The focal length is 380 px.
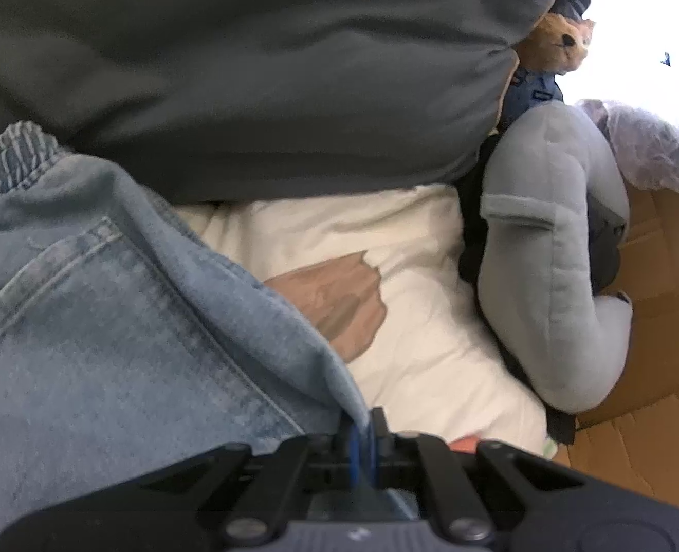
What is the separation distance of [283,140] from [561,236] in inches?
7.26

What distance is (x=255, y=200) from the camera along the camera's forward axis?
0.257 m

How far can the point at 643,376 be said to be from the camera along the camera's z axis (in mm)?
341

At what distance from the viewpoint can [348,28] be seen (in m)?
0.184

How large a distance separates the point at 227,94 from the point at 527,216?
0.188 meters

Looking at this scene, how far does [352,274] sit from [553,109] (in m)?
0.215

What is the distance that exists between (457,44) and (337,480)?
260 mm

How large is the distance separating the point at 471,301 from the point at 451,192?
0.303 feet

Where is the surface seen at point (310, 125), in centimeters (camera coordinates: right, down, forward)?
(-1.7, -9.0, 21.4)

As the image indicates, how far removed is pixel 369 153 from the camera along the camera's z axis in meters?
0.242

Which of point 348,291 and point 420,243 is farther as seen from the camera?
point 420,243

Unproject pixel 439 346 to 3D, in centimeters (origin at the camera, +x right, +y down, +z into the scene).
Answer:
(6.8, 4.7, 25.0)

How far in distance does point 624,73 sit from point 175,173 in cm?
47.5

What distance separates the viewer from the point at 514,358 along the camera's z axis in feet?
0.888

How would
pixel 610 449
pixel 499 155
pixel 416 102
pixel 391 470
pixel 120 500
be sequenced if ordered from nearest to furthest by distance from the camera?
pixel 120 500 → pixel 391 470 → pixel 416 102 → pixel 499 155 → pixel 610 449

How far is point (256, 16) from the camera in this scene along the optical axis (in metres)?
0.166

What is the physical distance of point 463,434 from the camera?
8.85 inches

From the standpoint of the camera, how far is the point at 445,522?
0.178 feet

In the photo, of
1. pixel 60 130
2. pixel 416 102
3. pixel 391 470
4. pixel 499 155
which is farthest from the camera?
pixel 499 155

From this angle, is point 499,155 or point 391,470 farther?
point 499,155

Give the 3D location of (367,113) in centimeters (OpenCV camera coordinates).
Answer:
(1.6, -10.0, 21.8)

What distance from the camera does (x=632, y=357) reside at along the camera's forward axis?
1.163ft

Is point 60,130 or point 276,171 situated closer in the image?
point 60,130
